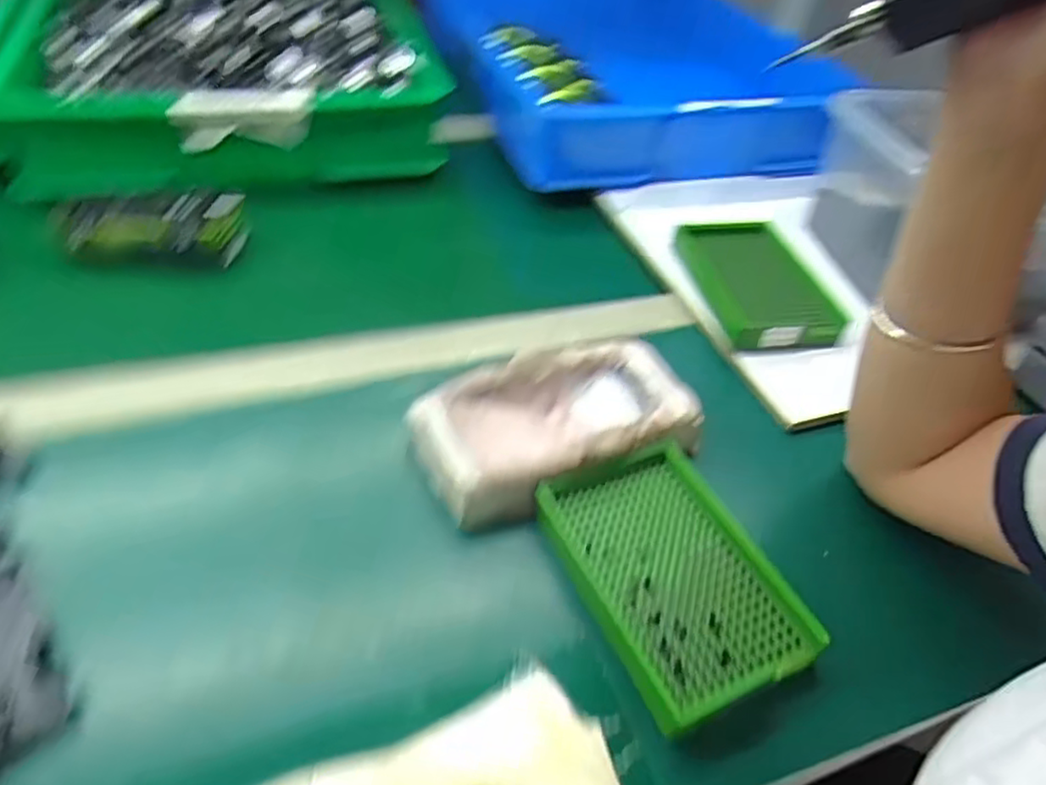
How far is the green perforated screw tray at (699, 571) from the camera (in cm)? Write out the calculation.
Edge pixels: (612, 462), (750, 693)
Physical size ~ 14.1 cm
Size in the image = sqrt((750 - 612)**2 + (693 - 462)**2) = 269 px
Focal length ~ 670 px
Depth = focal length * physical size / size in the image = 670 * 14.1 / 269 = 35.1 cm
